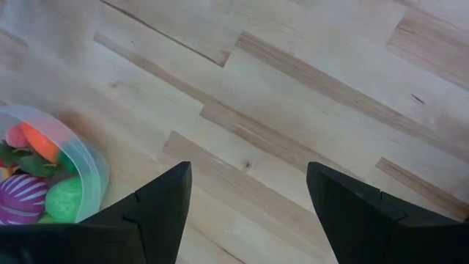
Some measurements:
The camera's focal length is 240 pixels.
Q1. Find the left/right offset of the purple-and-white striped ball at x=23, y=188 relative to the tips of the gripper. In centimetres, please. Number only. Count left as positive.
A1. 24.1

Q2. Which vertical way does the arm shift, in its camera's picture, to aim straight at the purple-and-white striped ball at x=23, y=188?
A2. down

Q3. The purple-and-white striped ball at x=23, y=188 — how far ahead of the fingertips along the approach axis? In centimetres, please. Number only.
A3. 12.4

